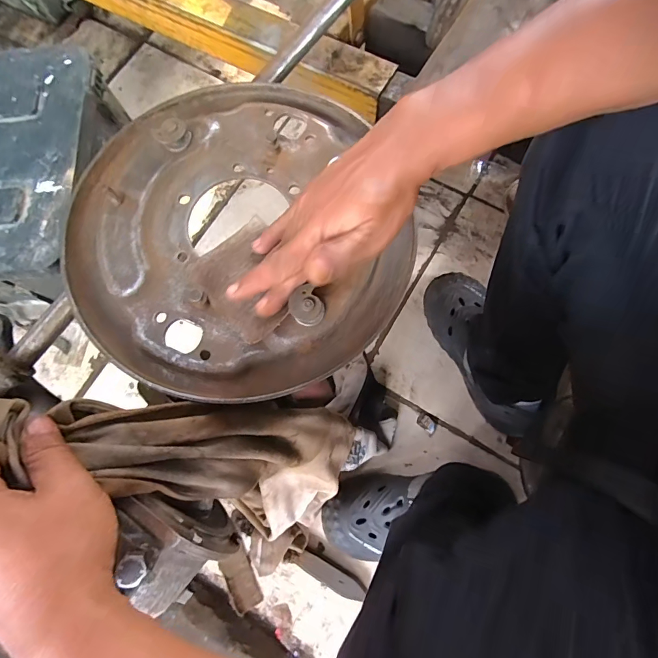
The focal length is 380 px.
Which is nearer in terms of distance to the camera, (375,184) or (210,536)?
(375,184)

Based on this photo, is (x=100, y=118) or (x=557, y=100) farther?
(x=100, y=118)

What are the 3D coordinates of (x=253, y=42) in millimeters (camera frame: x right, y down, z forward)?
(-126, -480, 641)

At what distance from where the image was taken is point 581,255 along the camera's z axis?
315mm

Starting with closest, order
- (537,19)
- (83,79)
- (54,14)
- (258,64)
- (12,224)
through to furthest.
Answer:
1. (537,19)
2. (12,224)
3. (83,79)
4. (258,64)
5. (54,14)

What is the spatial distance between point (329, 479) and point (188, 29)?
2.582 feet

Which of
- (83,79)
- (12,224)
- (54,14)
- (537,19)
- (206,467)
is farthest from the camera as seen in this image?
(54,14)

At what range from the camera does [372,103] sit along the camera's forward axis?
0.620 meters

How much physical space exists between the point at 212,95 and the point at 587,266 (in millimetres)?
379

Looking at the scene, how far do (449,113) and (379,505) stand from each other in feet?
1.628

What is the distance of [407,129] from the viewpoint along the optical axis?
253mm

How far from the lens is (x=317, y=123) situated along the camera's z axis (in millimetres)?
364

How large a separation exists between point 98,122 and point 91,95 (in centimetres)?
3.8

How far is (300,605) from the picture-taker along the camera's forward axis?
1.898ft

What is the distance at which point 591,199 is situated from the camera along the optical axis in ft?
0.938

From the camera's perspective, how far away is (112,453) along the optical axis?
0.260 metres

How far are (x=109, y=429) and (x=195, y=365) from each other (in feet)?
0.239

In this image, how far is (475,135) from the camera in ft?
0.840

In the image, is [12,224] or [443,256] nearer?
[12,224]

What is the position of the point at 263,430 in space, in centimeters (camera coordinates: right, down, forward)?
(-5.8, 9.0, 34.0)

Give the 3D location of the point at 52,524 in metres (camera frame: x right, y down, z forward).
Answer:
(-0.146, 0.103, 0.203)

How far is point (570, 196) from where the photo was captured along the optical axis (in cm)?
29.2

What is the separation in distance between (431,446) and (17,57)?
0.873m
